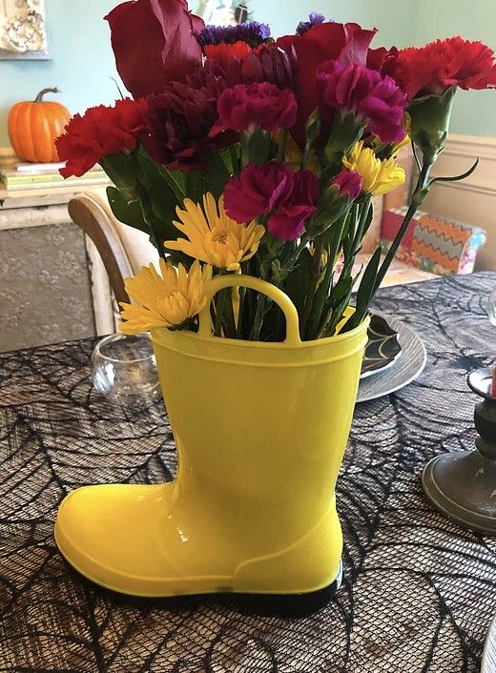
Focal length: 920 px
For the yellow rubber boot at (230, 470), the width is 18.8cm.
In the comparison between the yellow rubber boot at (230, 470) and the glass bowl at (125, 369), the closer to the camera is the yellow rubber boot.
